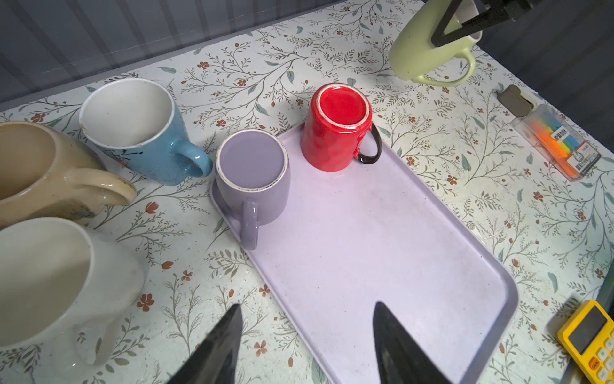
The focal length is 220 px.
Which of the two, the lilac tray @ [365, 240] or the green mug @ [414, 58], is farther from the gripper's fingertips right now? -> green mug
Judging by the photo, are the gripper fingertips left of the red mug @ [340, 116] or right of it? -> left
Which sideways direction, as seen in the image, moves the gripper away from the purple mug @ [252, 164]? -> right
